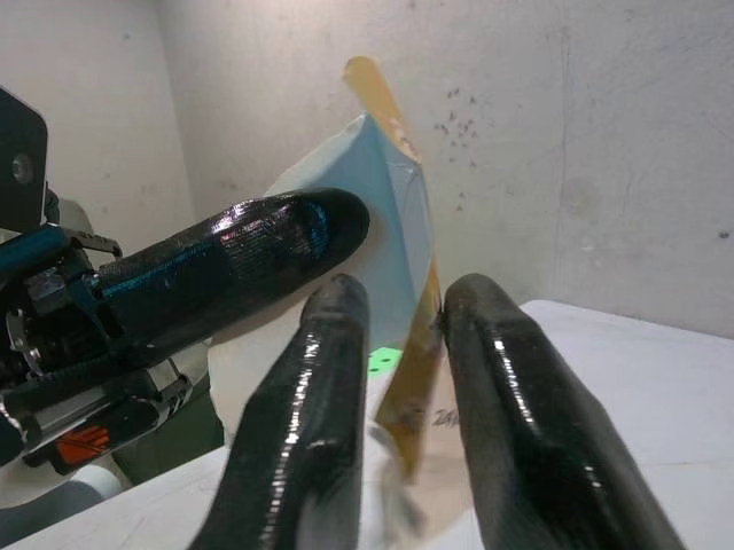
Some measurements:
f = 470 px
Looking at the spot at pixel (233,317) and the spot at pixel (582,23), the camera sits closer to the spot at pixel (233,317).
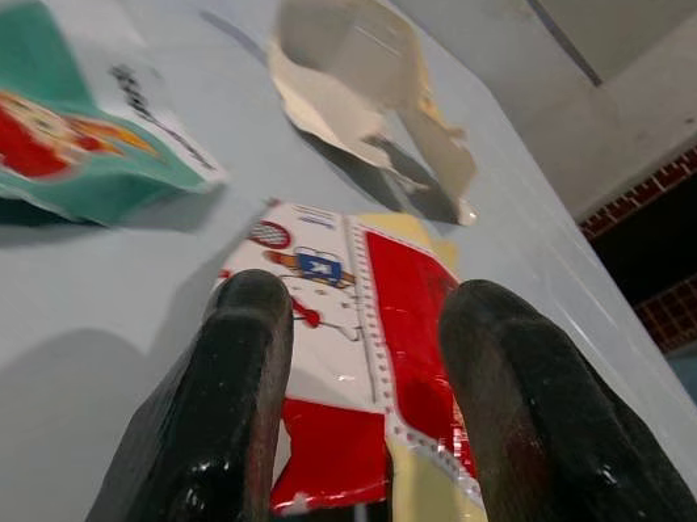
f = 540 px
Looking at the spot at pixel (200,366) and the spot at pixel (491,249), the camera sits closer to the spot at pixel (200,366).
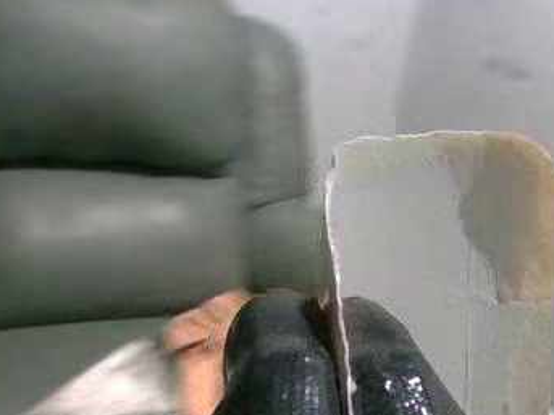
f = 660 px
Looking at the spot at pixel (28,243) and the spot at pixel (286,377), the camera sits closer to the spot at pixel (286,377).
